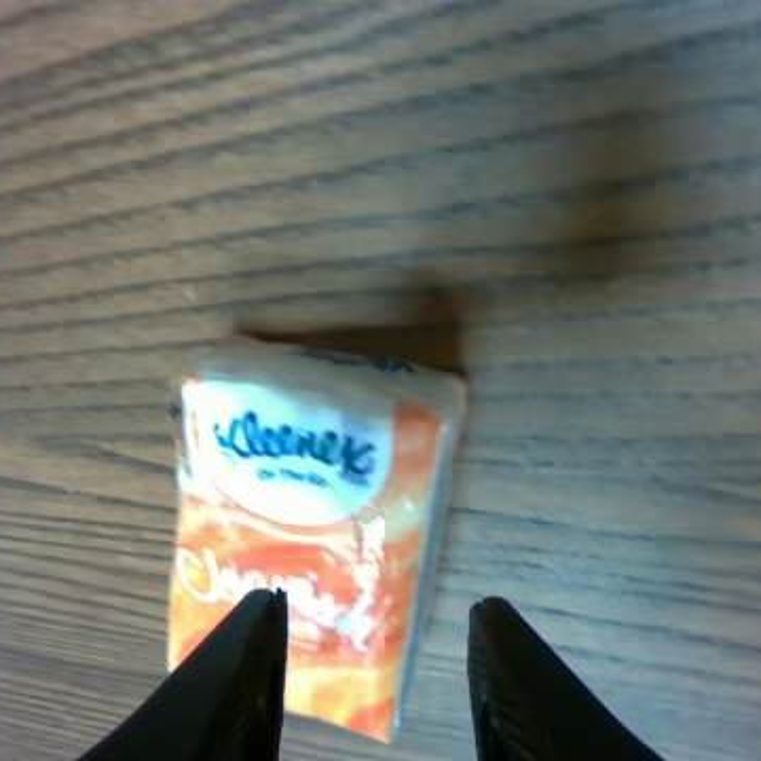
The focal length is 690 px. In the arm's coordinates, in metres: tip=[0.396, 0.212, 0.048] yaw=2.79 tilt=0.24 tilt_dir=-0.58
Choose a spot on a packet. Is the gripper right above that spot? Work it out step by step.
Packet: at (322, 430)
Spot straight below the gripper: (416, 523)
Gap right in the image ≈ -0.016 m
Gap up in the image ≈ 0.018 m
Image right, in the arm's axes = (cos(yaw), sin(yaw)) = (cos(2.79), sin(2.79)) = (-0.939, 0.344)
Image up, in the arm's axes = (-sin(yaw), cos(yaw)) = (-0.344, -0.939)
Move = gap right × image right + gap up × image up = -0.016 × (-0.939, 0.344) + 0.018 × (-0.344, -0.939) = (0.009, -0.022) m
New position = tip + move = (0.396, 0.212) + (0.009, -0.022) = (0.405, 0.190) m
Length of the move = √(0.009² + (-0.022)²) = 0.024 m
Lined up (within 0.02 m)? 0.024 ≥ 0.02, so no
